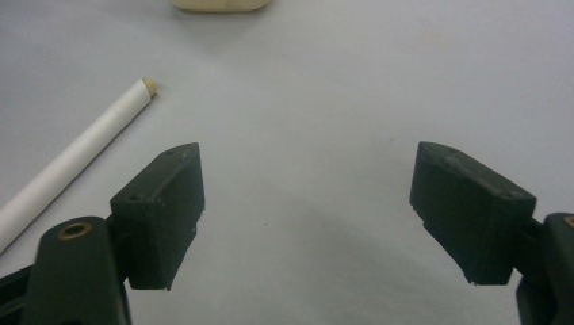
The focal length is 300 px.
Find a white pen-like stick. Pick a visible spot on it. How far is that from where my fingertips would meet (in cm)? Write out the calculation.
Where the fingertips would meet: pixel (309, 179), depth ~ 11.2 cm
White pen-like stick: pixel (30, 201), depth ~ 13.5 cm
Forward = object depth - fingertip depth = 13.5 - 11.2 = 2.3 cm
Right of the fingertips ~ -12.8 cm
Down from the fingertips ~ 1.1 cm
Total distance = sqrt(forward**2 + right**2 + down**2) = sqrt(2.3**2 + (-12.8)**2 + 1.1**2) = 13.1 cm
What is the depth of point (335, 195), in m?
0.147
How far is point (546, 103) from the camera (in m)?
0.175
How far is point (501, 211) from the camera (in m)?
0.068
